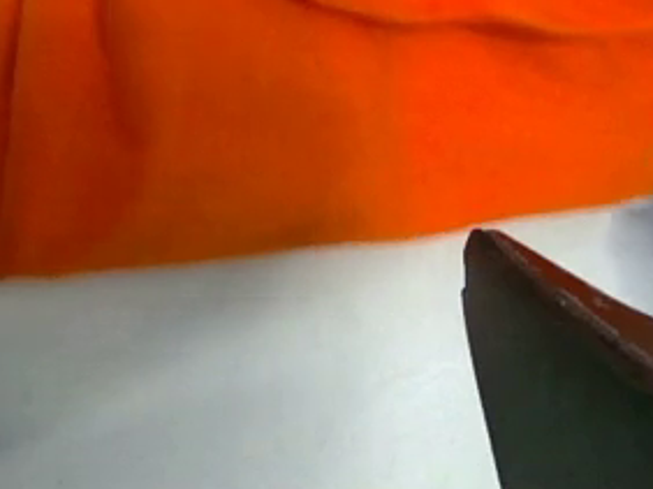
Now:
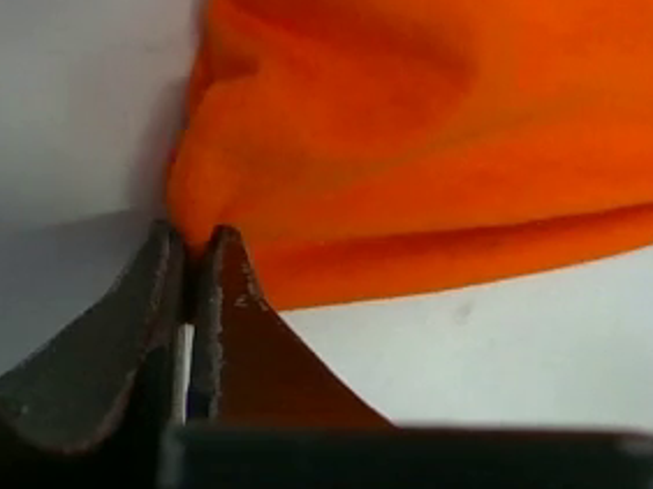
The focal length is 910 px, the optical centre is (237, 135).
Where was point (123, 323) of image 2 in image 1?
on the gripper
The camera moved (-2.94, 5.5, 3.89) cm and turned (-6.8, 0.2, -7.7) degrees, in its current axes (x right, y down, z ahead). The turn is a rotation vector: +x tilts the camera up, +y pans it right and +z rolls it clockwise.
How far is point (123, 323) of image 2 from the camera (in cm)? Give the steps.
Match in image 1: it moves with the camera, so can't triangulate
Estimated depth ≈ 9.9 cm
